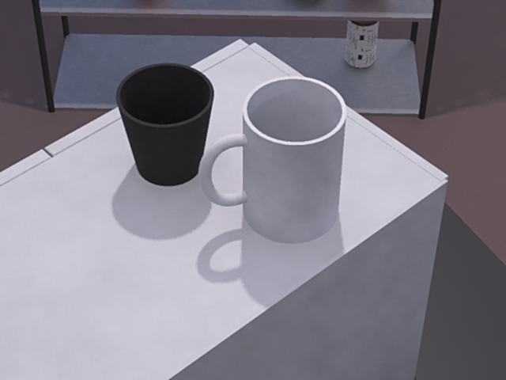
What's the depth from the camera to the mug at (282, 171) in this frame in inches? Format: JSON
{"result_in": 35.0}

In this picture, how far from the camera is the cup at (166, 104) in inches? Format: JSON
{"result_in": 39.3}

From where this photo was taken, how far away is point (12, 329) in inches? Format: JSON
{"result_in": 34.7}

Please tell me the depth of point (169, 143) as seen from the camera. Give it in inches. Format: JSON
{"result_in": 37.1}

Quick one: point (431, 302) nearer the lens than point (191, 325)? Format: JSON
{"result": false}

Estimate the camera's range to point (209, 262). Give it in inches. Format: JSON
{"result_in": 36.6}

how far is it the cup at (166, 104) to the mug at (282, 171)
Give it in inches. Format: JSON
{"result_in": 6.1}

